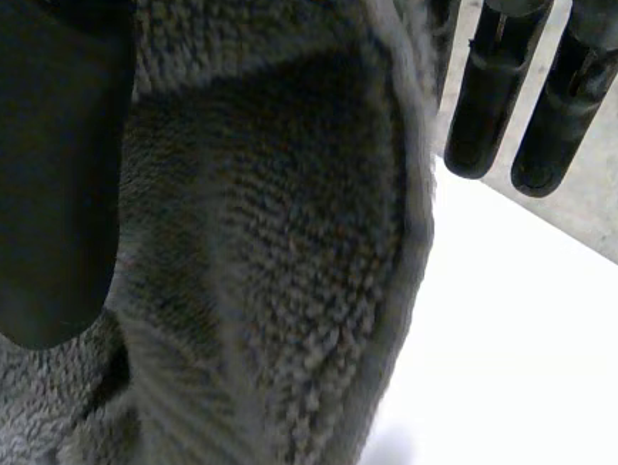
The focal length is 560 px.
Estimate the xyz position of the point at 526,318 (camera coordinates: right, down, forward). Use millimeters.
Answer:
(179, 71, 453)

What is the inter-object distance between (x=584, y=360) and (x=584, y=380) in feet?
0.080

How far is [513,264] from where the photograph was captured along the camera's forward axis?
0.521 m

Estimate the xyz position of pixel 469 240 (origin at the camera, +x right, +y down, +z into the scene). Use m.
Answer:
(0.152, 0.008, 0.528)

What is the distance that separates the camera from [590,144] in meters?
0.613

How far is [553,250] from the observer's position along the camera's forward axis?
583 millimetres

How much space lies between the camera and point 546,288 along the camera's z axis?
1.654 ft

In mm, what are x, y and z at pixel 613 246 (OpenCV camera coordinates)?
(346, 15, 625)

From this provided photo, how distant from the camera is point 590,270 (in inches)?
22.72

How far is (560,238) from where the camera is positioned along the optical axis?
2.025 feet

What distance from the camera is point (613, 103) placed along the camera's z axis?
0.595m

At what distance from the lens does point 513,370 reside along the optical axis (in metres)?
0.399

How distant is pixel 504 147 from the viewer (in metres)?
0.652
